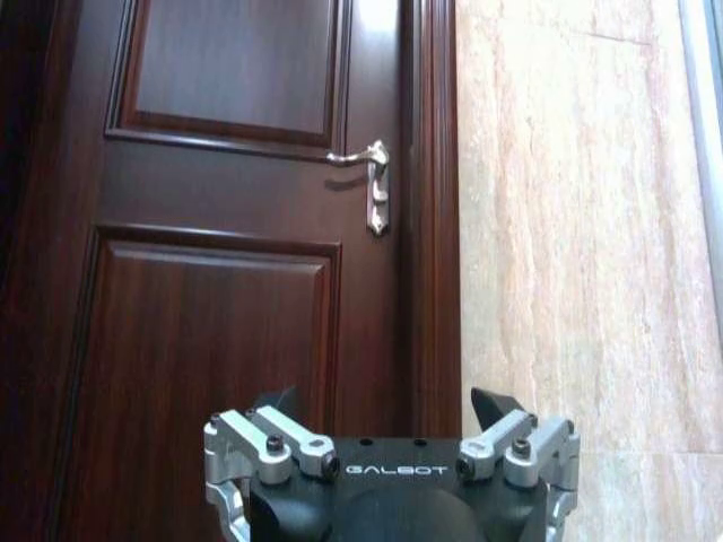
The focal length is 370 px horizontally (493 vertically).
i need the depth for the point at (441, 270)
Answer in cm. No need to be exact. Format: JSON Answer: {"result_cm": 61}
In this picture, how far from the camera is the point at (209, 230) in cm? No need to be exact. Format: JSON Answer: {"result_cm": 68}
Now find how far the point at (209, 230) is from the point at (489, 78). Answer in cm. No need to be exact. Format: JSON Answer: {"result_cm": 57}
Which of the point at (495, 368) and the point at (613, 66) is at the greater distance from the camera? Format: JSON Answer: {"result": "point at (613, 66)"}
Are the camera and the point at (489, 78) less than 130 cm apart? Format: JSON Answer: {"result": true}
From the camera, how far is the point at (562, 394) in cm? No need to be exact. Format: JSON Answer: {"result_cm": 62}
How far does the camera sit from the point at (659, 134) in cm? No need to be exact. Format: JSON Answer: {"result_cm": 73}
